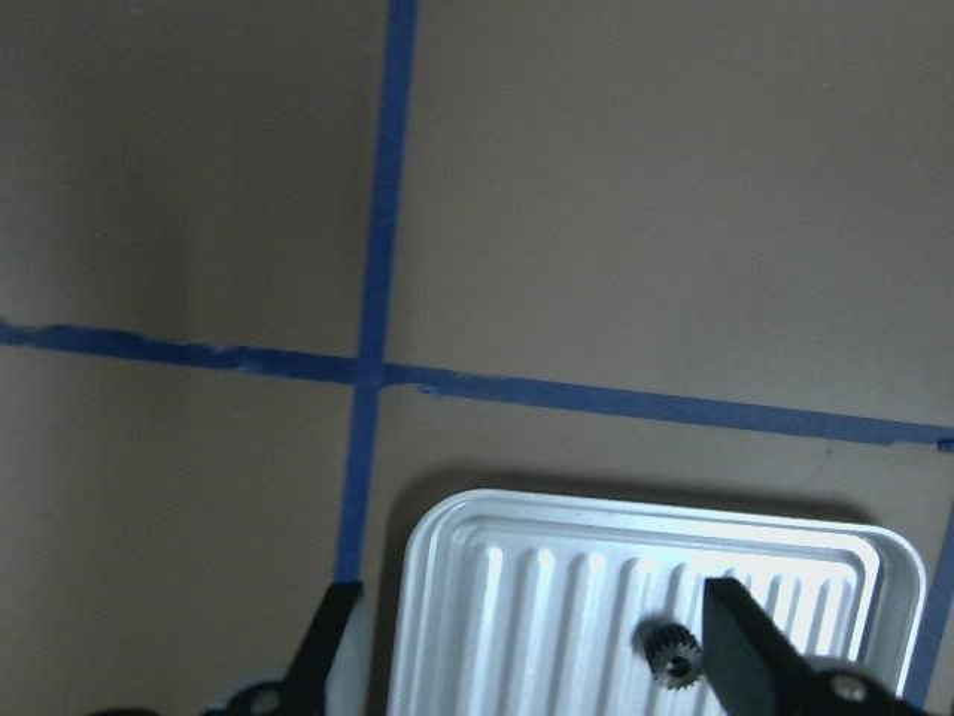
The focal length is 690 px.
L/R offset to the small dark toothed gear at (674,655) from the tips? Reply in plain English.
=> The lateral shift required before the jaws line up with the small dark toothed gear at (674,655) is 6.2 cm to the right.
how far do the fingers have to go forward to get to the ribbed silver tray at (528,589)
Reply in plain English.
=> The approach-axis offset between the TCP and the ribbed silver tray at (528,589) is 10.2 cm.
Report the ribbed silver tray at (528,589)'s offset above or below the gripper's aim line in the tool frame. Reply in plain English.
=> The TCP, moving up or down in the gripper's frame to center on the ribbed silver tray at (528,589), needs to go 4.3 cm down.
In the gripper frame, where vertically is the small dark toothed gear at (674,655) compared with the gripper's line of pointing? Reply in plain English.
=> Looking through the wrist camera, the vertical separation between the gripper's forward line and the small dark toothed gear at (674,655) is 6.7 cm down.
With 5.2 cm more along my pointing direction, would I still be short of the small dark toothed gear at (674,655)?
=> Yes.
